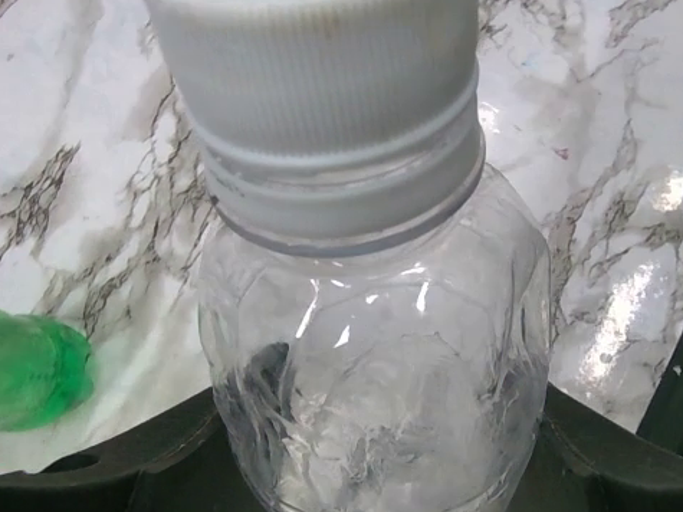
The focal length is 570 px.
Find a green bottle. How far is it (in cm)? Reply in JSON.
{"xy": [19, 366], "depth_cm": 25.4}
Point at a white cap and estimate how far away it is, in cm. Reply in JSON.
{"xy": [319, 49], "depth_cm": 5.9}
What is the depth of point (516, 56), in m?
0.357
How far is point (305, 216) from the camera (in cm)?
7.2
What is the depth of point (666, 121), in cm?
34.6
